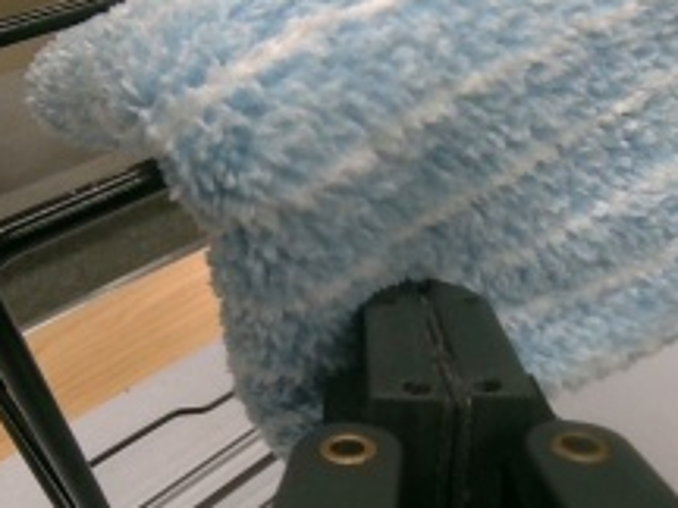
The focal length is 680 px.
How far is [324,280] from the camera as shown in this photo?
0.100 metres

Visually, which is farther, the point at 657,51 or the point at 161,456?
the point at 161,456

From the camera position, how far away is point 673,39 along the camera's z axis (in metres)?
0.132

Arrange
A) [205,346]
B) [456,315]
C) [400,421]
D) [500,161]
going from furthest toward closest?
[205,346] > [500,161] > [456,315] > [400,421]

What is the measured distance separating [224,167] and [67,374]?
1.219ft

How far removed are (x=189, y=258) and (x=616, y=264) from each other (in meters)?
0.409

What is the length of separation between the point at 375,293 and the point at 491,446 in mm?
35

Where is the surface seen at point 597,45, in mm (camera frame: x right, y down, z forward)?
(47, -38, 125)

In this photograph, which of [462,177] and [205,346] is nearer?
[462,177]

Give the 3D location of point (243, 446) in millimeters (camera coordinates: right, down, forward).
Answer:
(-51, 103, 357)

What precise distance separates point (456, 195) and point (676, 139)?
59 millimetres

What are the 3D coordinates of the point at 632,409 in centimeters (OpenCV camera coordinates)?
(16.8, 8.9, 38.1)

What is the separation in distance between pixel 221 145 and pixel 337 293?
2.8 centimetres

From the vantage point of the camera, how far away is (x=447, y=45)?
11.3cm

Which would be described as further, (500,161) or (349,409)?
(500,161)

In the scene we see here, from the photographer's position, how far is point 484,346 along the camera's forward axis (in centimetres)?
8.6

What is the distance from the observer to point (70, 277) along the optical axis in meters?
1.363

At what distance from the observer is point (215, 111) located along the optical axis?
86mm

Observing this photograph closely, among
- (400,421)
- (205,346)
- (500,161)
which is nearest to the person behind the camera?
(400,421)

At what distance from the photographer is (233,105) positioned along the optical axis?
0.087 metres

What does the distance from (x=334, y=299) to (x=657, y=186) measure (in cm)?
7.3

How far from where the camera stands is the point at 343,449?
0.068 m

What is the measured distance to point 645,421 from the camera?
37.5 cm
